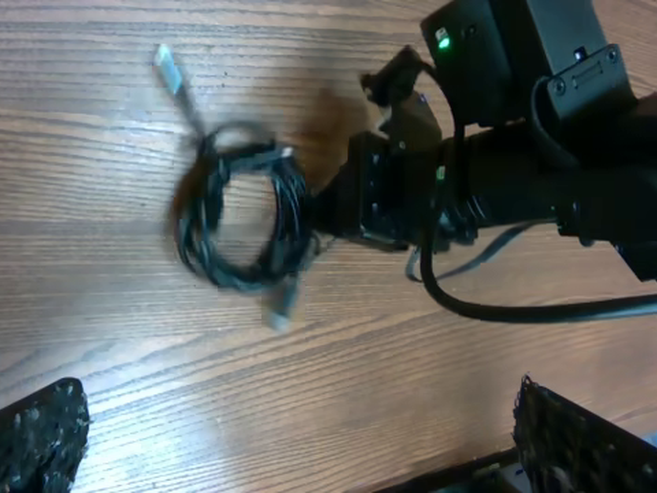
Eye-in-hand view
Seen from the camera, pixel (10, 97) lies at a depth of 27 cm.
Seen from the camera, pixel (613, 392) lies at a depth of 70 cm.
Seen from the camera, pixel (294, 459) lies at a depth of 43 cm.
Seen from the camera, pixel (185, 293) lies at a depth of 35 cm.
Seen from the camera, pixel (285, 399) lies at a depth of 41 cm.
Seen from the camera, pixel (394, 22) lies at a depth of 40 cm.
